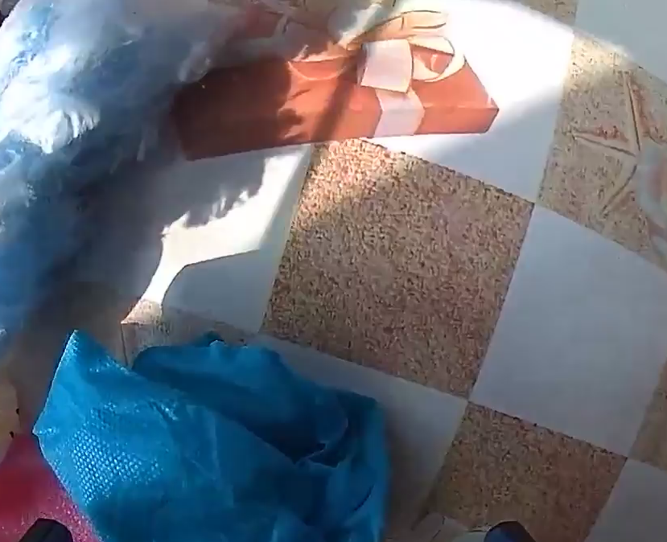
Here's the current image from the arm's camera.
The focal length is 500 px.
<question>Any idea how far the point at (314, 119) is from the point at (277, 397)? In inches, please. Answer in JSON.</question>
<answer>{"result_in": 3.8}</answer>
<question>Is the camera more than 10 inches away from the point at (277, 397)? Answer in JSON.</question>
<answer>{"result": false}</answer>
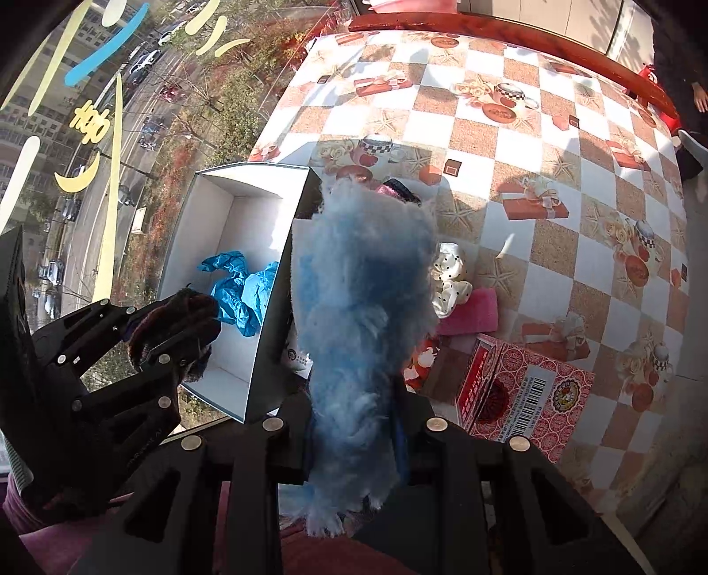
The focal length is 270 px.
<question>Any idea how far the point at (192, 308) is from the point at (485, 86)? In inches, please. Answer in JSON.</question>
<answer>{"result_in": 19.2}</answer>
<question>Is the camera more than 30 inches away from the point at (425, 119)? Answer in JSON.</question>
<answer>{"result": false}</answer>
